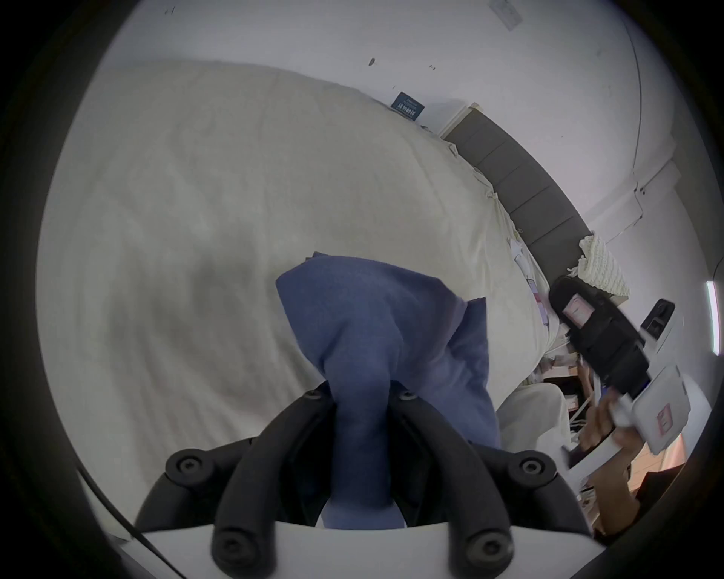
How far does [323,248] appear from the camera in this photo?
0.659ft

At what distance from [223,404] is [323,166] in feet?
0.95

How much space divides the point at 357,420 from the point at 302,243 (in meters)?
0.16

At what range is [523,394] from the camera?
38.1 centimetres

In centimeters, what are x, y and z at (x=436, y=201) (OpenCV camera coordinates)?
(15.4, -18.4, 40.5)

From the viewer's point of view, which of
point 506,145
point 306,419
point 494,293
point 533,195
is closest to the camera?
point 306,419

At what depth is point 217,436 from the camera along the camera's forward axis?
0.301 ft

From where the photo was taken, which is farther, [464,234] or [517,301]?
[517,301]

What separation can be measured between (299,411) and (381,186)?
326 millimetres

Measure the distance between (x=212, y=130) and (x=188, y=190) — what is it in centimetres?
12.4

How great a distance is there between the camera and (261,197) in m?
0.18

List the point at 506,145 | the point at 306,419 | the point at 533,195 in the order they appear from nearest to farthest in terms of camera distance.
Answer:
the point at 306,419, the point at 533,195, the point at 506,145

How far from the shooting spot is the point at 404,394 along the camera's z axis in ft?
0.31

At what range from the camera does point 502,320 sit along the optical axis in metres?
0.36

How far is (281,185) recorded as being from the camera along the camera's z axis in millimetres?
205

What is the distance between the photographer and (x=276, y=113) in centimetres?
26.5

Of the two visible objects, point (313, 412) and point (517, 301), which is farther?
point (517, 301)

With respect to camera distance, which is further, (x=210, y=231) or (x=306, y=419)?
(x=210, y=231)

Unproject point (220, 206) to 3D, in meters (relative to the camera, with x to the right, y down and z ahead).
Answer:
(-0.129, -0.076, 0.156)

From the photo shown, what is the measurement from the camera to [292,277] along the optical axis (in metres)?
0.13

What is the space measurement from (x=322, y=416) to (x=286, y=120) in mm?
401

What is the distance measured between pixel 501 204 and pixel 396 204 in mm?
691

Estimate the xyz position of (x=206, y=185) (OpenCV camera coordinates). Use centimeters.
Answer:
(-15.0, -10.1, 15.4)
